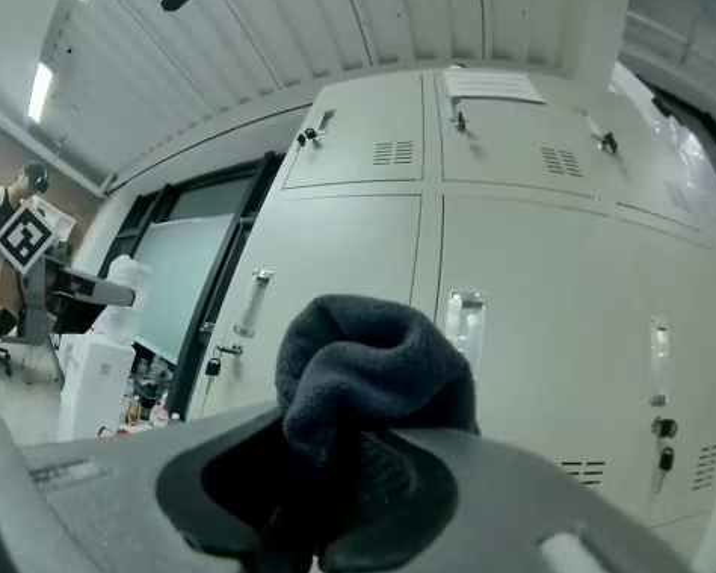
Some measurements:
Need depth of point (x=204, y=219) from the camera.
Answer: about 173.5 cm
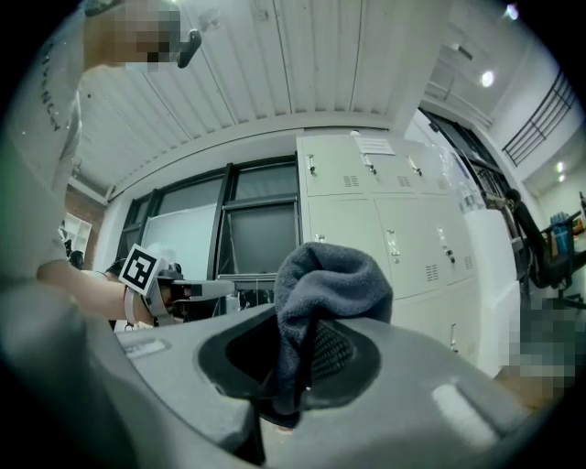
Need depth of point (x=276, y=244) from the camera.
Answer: about 141.5 cm
